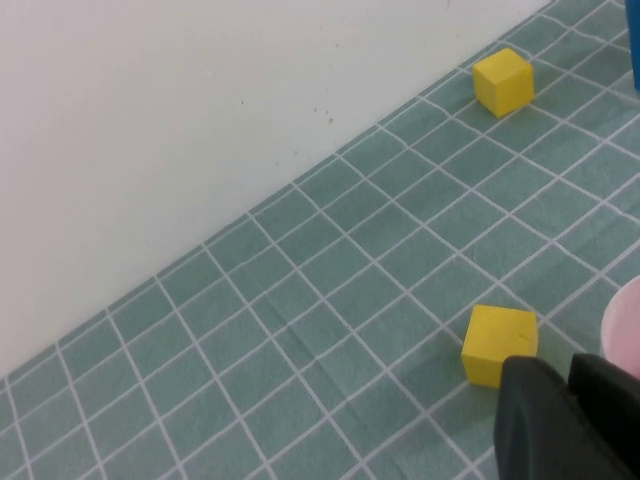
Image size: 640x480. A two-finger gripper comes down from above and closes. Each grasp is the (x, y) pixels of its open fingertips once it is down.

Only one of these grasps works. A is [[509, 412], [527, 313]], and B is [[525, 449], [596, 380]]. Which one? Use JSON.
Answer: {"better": "A", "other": "misses"}

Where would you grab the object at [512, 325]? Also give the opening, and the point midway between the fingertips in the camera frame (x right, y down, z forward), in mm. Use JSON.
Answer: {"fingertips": [[455, 349], [554, 367]], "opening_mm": 58, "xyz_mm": [109, 67, 367]}

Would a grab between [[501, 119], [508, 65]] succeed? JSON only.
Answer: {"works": true}

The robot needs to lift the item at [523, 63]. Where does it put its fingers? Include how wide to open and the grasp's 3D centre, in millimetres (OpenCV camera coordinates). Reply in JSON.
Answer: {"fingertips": [[471, 110], [543, 79]], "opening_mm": 65, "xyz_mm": [159, -130, 525]}

